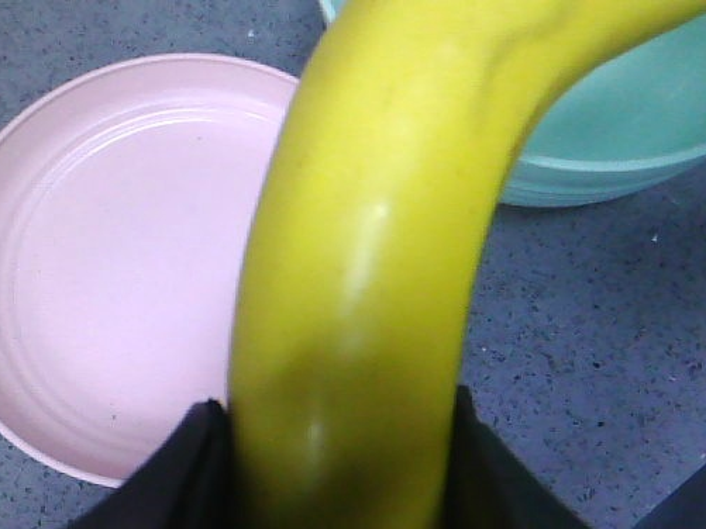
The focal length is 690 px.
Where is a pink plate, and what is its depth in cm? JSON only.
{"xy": [95, 238], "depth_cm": 31.8}
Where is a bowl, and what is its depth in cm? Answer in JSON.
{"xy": [689, 92], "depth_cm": 31.1}
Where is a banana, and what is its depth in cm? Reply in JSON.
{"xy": [423, 94], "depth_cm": 10.4}
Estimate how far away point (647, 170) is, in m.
0.232
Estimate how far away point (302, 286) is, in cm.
10.4
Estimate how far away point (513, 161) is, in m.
0.117
